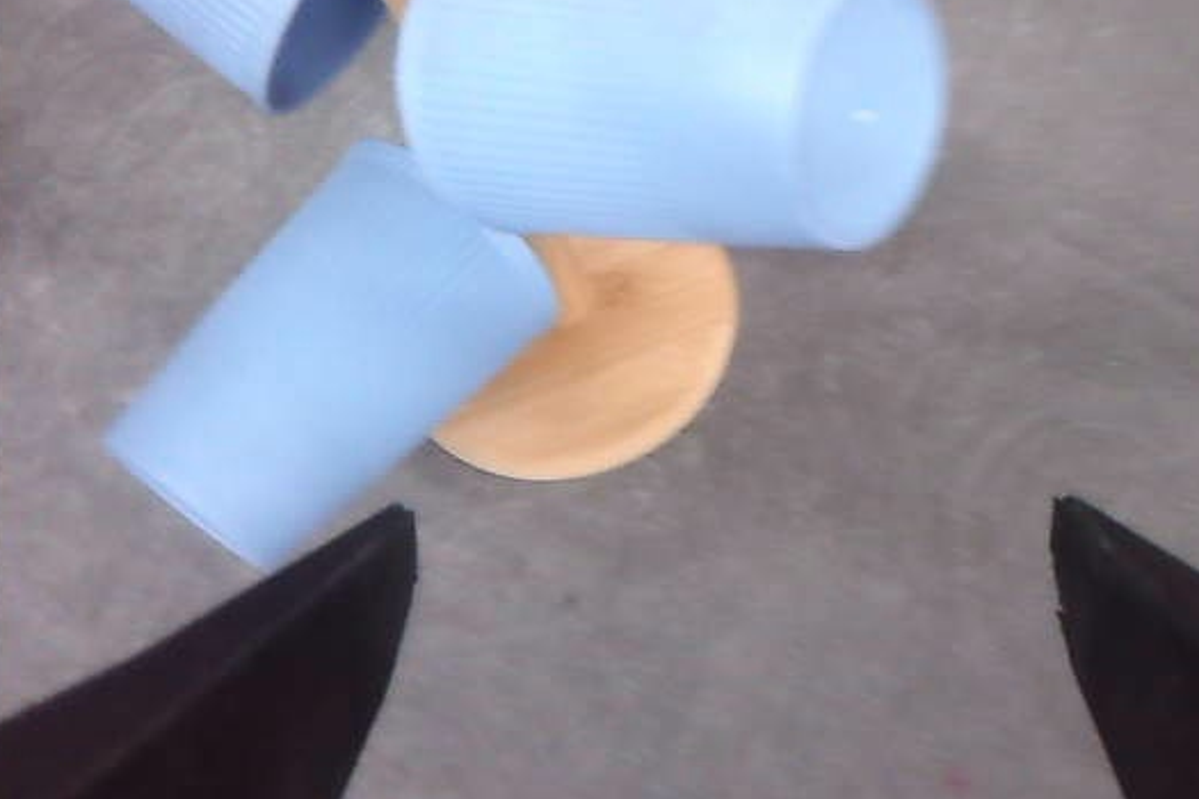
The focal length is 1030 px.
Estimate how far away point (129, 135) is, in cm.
49.8
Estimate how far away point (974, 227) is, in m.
0.47
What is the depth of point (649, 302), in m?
0.44
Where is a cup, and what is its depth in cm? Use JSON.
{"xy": [382, 304], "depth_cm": 27.3}
